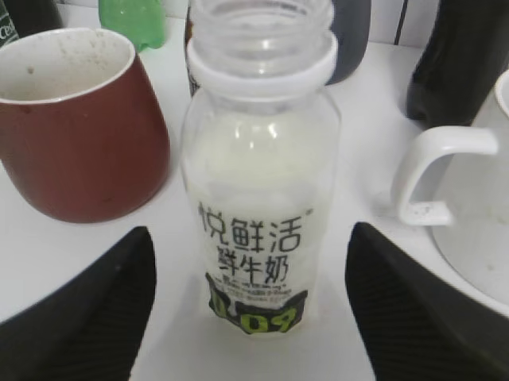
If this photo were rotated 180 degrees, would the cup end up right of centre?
Yes
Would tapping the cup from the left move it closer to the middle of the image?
Yes
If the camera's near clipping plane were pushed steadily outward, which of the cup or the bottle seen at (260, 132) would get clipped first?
The bottle
